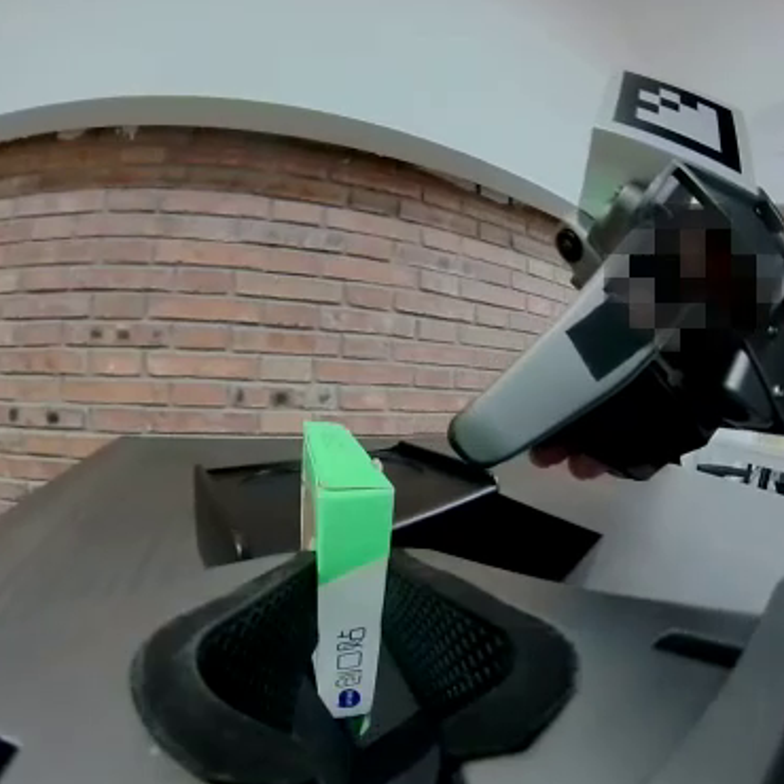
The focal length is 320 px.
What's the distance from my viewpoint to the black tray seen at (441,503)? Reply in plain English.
It's about 24.3cm away.

